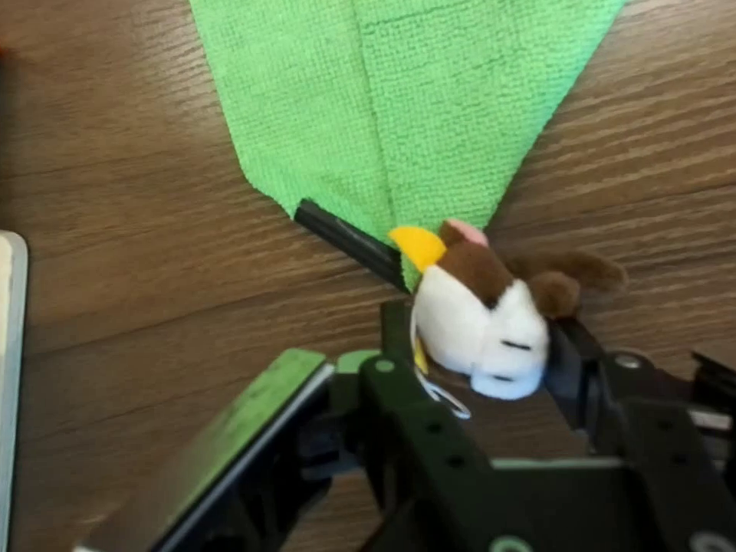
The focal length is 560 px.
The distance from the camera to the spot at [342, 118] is 19.6 cm.
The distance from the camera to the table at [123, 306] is 22.0 cm.
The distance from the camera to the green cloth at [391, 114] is 19.1 cm.
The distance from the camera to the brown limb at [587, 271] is 17.3 cm.
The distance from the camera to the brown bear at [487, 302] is 15.8 cm.
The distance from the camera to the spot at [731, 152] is 17.7 cm.
